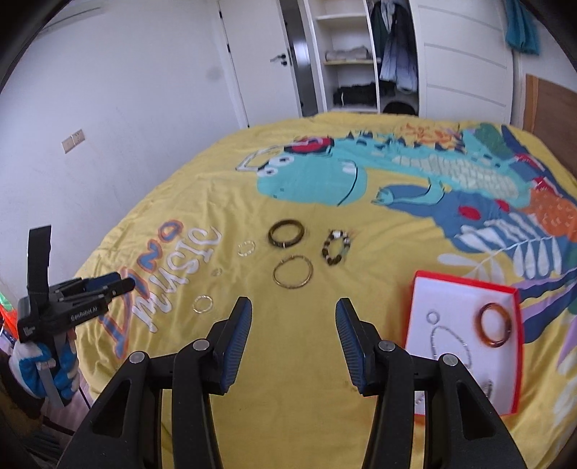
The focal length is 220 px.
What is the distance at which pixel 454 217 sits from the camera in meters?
0.394

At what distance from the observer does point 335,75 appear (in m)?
1.364

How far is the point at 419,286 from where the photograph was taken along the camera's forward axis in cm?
31.0

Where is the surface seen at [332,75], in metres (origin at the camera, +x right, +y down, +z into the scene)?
(0.297, -1.306, 1.313)

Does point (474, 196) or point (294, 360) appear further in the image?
point (474, 196)

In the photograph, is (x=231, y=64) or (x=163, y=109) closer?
(x=163, y=109)

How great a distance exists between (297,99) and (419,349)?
190.1 centimetres

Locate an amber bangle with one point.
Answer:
(493, 325)

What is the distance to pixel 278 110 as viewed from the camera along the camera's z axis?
1764 millimetres

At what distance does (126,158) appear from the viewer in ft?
3.857

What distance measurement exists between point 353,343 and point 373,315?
251 millimetres

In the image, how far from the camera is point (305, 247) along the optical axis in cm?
42.6

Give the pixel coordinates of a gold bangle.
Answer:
[293, 271]

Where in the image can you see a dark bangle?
(286, 233)

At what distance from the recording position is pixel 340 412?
0.214 m

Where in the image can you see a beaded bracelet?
[336,247]

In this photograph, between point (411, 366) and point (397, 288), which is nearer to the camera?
point (411, 366)

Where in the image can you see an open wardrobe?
(361, 54)

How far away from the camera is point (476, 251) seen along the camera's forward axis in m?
0.322

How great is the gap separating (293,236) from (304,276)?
10.1 cm

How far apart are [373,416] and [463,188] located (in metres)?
0.571

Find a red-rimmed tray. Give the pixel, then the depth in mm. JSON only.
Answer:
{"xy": [465, 281], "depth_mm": 265}

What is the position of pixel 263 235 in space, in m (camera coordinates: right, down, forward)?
(-0.063, -0.023, 0.470)
